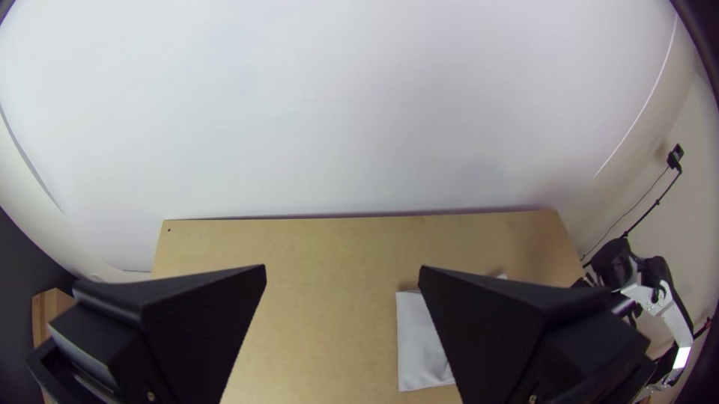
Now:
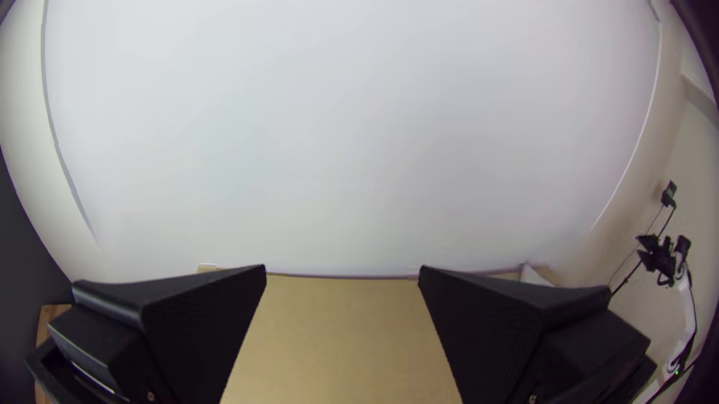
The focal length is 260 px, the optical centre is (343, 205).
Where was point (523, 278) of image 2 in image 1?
[528, 218]
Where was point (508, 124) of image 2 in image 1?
[526, 39]
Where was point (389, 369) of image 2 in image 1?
[384, 328]
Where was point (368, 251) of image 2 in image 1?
[355, 185]
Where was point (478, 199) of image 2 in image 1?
[488, 125]
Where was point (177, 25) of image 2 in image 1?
out of view
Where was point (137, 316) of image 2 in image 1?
on the gripper
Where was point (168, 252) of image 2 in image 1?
[132, 210]
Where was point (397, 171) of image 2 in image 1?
[387, 84]
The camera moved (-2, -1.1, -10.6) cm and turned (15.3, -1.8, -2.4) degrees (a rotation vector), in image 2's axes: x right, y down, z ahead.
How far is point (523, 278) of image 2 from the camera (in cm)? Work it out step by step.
In image 1: (528, 218)
Lens distortion: too large to triangulate
Depth by eye ≈ 70.5 cm
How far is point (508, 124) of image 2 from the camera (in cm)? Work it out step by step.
In image 1: (526, 39)
Lens distortion: too large to triangulate
Depth by eye ≈ 41.8 cm
